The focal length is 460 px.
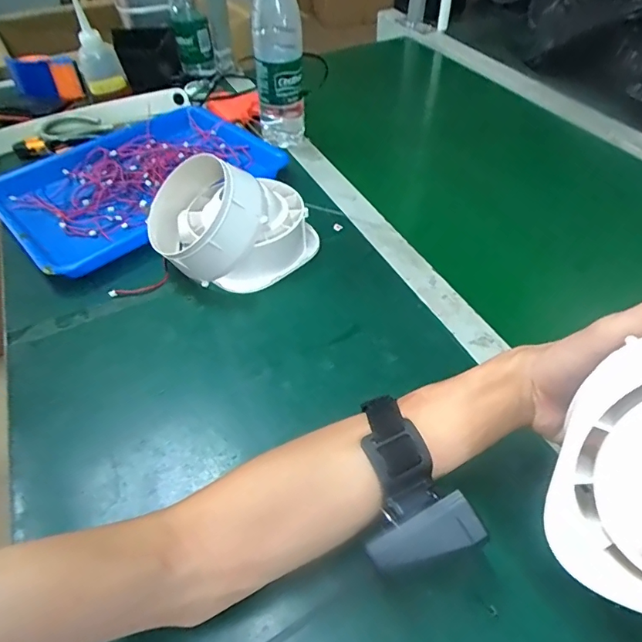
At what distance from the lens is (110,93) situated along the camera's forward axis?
0.764 m

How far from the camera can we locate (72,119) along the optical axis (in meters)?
0.719

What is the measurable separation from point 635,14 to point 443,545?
2.539 ft

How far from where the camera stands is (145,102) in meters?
0.756

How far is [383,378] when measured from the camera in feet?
1.361

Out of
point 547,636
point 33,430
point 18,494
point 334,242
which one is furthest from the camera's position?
point 334,242

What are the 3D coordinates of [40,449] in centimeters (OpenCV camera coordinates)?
(-23.0, 10.6, 37.2)

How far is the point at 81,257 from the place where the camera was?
492 mm

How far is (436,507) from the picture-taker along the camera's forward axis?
271 mm

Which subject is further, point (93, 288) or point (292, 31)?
point (292, 31)

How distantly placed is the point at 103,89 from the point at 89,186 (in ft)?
0.715

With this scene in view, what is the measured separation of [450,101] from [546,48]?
0.856 feet

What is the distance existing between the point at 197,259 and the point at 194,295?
0.047m

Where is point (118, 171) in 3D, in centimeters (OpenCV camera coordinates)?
(-27.6, -20.2, 63.6)

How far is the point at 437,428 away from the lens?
0.286m

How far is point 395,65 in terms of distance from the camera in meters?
1.095

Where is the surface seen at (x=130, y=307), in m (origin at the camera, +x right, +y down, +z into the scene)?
(-0.202, -0.014, 0.487)

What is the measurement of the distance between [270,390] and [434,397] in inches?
6.44

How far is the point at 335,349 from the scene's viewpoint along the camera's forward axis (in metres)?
0.438

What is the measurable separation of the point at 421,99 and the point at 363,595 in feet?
3.655

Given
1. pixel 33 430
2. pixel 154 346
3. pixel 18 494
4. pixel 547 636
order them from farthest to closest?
1. pixel 154 346
2. pixel 33 430
3. pixel 18 494
4. pixel 547 636

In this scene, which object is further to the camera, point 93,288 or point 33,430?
point 93,288
